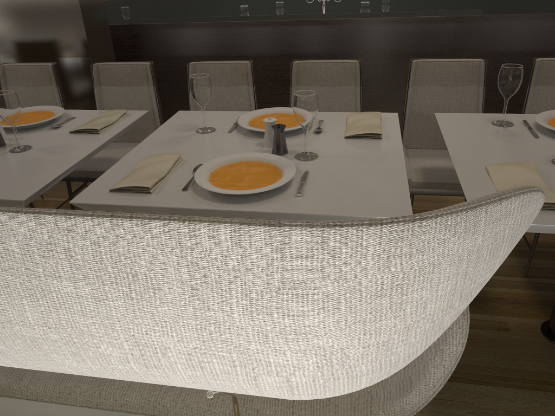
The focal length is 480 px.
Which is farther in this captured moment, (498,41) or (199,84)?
(498,41)

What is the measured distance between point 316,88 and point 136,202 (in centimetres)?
135

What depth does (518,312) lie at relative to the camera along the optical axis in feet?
6.66

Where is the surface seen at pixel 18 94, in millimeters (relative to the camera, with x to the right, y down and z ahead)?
(-1519, -548, 2818)

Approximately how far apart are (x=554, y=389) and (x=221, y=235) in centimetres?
160

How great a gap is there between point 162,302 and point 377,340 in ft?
1.04

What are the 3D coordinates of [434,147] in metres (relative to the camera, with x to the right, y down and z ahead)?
(0.82, -0.21, 2.49)

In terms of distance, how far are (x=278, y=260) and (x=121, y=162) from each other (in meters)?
1.24

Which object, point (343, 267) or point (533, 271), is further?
point (533, 271)

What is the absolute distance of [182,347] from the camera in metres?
0.73

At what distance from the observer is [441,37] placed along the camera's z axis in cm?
327

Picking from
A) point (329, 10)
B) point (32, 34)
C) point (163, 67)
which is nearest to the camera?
point (32, 34)

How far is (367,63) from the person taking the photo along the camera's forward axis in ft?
11.3

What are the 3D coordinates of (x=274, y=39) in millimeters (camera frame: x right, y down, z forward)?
(-22, -1074, 3468)

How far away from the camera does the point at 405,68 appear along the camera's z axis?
3397 mm

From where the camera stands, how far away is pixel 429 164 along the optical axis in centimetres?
227

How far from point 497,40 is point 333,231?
313 centimetres

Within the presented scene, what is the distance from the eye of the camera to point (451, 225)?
63cm

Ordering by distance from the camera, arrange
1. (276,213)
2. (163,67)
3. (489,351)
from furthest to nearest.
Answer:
(163,67) → (489,351) → (276,213)

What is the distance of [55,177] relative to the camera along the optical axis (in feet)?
5.34

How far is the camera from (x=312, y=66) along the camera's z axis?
2.46m

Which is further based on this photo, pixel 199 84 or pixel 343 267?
pixel 199 84

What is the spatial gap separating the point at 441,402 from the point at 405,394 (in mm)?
691
